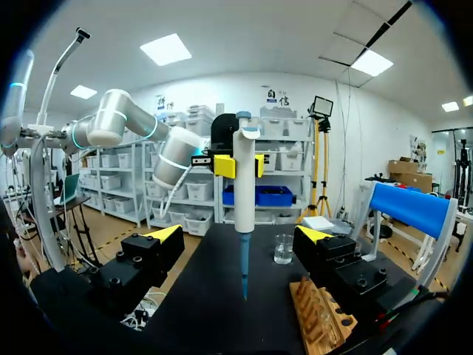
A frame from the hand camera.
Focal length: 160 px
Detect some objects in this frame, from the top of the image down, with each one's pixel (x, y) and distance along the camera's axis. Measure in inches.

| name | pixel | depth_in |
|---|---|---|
| white plastic bin | [272, 126] | 72.1 |
| white plastic bin | [297, 128] | 70.5 |
| white plastic bin | [124, 159] | 79.6 |
| white plastic bin | [107, 160] | 84.4 |
| white plastic bin | [290, 160] | 69.4 |
| white plastic bin | [111, 182] | 87.9 |
| white plastic bin | [153, 190] | 79.0 |
| white plastic bin | [201, 191] | 76.7 |
| blue storage bin | [228, 192] | 73.1 |
| white plastic bin | [182, 193] | 79.5 |
| blue storage bin | [266, 195] | 70.7 |
| white plastic bin | [109, 203] | 86.9 |
| white metal shelf | [209, 203] | 76.7 |
| white plastic bin | [123, 205] | 86.2 |
| yellow tripod | [315, 208] | 66.6 |
| white plastic bin | [261, 217] | 82.3 |
| white plastic bin | [197, 222] | 71.5 |

